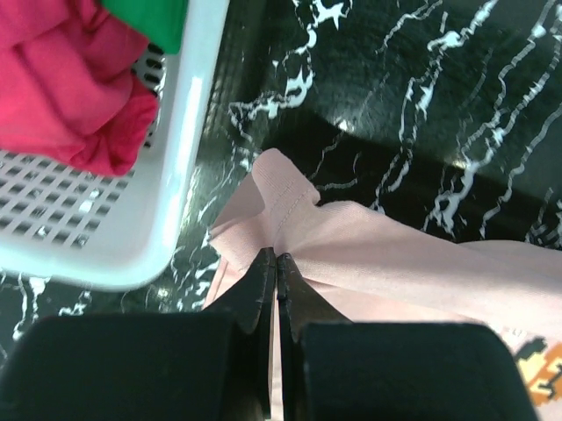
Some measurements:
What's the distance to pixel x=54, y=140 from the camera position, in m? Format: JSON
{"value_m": 0.199}
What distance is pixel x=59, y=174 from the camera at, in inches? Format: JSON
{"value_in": 8.8}
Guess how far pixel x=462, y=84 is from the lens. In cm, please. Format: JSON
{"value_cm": 23.8}
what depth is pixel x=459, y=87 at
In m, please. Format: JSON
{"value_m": 0.239}
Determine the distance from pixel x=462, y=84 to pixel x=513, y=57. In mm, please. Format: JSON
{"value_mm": 35}
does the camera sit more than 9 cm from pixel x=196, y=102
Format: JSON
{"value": true}
